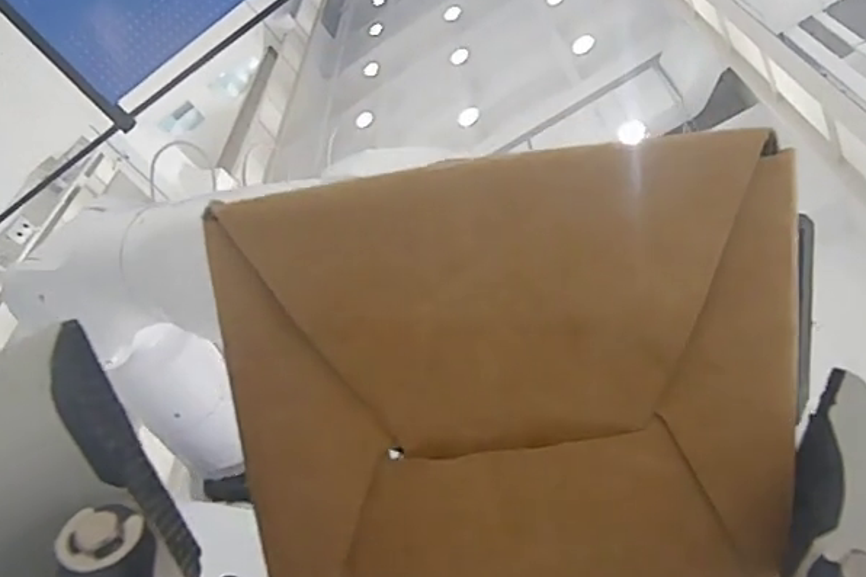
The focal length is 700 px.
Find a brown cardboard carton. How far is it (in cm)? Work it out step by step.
Location: (516, 385)
Edges: (246, 457), (795, 386)
Size in pixels = sqrt((795 - 246)**2 + (457 - 386)**2) = 554 px
Actual size ~ 8.4 cm
Distance from the camera = focal length * actual size / size in pixels = 700 * 8.4 / 554 = 10.6 cm
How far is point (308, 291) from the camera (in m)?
0.096
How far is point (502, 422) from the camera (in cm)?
10.5
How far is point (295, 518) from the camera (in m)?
0.107
